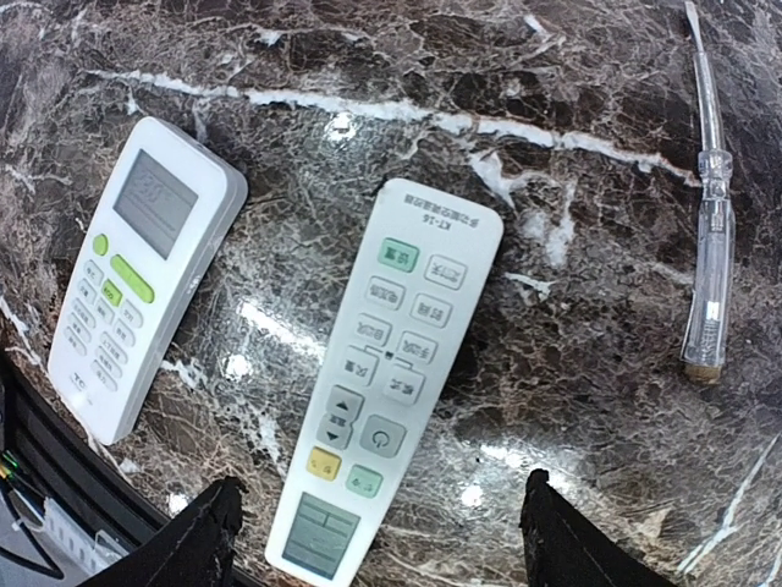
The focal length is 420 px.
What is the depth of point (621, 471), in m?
0.122
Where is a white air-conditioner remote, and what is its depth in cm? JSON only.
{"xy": [430, 243], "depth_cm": 11.0}
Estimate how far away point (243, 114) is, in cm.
13.8
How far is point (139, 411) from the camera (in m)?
0.166
